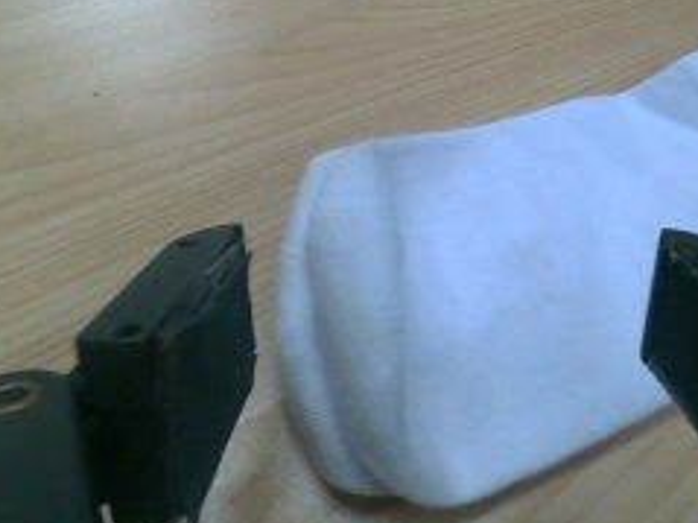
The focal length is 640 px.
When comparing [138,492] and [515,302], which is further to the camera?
[515,302]

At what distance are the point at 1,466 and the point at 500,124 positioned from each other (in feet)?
0.443

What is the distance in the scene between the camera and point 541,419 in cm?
12.5

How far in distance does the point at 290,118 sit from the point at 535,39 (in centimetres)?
8.3

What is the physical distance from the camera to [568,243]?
14.5cm

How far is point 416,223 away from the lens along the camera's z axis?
0.476 ft

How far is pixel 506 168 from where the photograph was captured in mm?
155

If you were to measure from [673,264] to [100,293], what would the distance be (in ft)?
0.389

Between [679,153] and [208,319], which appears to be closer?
[208,319]

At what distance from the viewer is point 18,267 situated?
15.1 centimetres

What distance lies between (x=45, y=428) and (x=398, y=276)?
0.075 m

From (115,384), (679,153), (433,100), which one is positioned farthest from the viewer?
(433,100)

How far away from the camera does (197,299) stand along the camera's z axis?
84 millimetres

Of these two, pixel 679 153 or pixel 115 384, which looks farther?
pixel 679 153

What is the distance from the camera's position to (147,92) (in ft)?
0.592

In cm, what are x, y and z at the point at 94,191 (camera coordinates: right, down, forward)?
(-6.2, -1.7, 16.3)

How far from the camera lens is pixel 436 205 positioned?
5.82 inches

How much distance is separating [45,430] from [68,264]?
0.299 feet

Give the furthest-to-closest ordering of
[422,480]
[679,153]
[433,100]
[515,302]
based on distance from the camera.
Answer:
1. [433,100]
2. [679,153]
3. [515,302]
4. [422,480]

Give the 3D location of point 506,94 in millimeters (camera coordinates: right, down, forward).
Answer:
(46, -49, 184)

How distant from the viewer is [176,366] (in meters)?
0.076

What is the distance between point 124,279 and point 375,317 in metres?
0.064

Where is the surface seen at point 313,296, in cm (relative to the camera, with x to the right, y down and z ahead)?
(-0.7, 0.7, 13.0)
